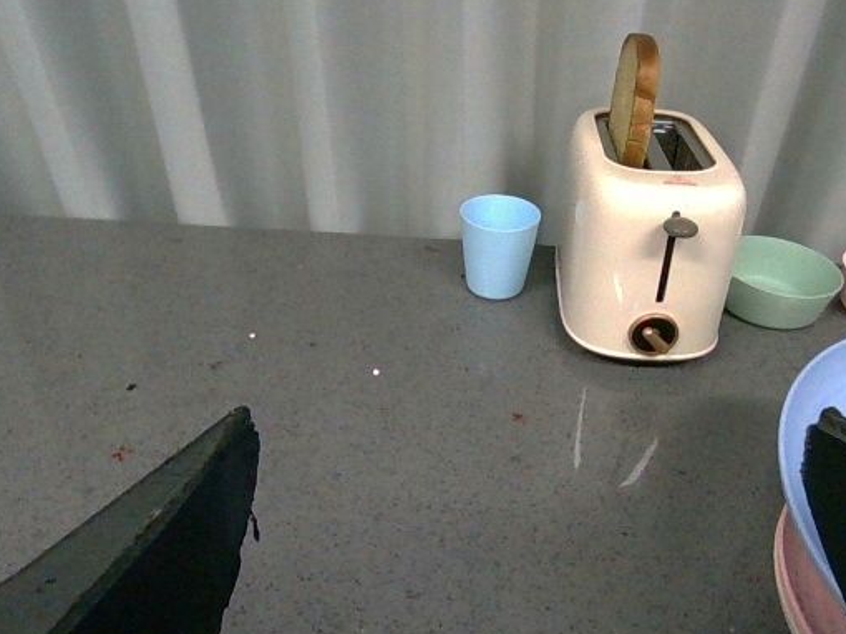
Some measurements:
estimated width of the toaster near (647, 243) = 141 mm.
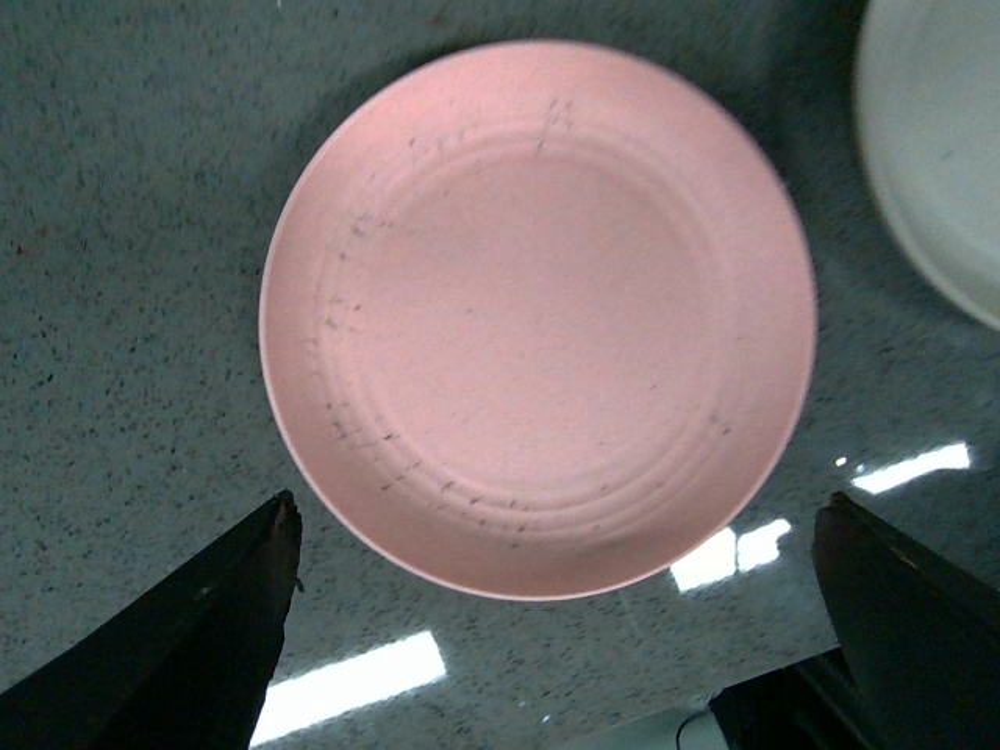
estimated width of the pink plate near (539, 300) = 222 mm.
